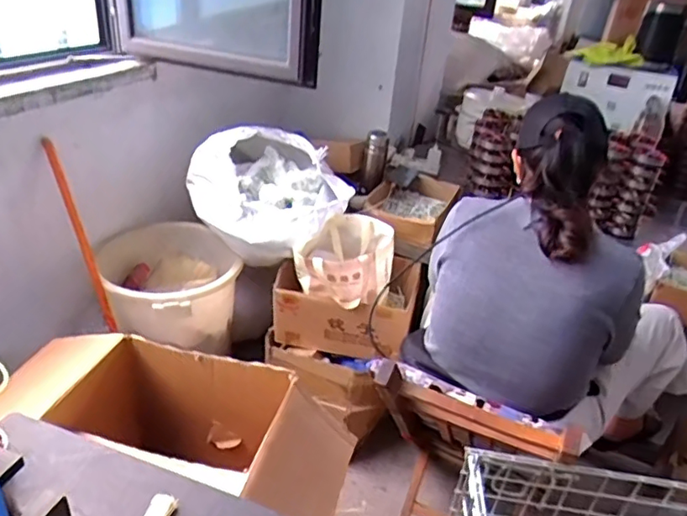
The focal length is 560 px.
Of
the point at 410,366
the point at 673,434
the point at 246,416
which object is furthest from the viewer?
the point at 673,434

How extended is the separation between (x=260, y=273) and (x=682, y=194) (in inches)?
54.42

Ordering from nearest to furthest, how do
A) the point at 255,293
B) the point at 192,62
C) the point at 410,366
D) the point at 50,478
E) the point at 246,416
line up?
the point at 50,478 → the point at 410,366 → the point at 246,416 → the point at 192,62 → the point at 255,293

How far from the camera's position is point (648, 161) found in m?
1.495

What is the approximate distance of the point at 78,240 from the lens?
1420 mm

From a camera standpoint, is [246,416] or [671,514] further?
[246,416]

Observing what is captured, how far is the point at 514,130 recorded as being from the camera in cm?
169.6

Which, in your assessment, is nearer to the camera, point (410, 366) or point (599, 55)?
point (410, 366)

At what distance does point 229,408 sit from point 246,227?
0.465 m

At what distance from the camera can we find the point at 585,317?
92.5cm

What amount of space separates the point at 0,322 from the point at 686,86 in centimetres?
271.4

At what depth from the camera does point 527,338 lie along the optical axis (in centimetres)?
97.6

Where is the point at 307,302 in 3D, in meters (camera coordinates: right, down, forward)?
(-0.092, 0.113, 1.440)

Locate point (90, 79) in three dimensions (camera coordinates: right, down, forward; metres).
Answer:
(-0.654, -0.461, 1.446)

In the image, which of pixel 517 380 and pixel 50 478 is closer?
pixel 50 478

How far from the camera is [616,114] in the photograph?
1.756m

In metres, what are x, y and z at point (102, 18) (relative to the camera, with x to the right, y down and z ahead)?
(-0.671, -0.666, 1.561)

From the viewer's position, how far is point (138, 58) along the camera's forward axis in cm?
156.6

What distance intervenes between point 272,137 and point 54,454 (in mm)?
1083

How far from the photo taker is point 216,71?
1595 millimetres

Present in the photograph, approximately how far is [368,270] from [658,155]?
0.847m

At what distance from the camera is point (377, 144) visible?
5.406 feet

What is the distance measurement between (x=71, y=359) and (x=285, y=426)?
1.657ft
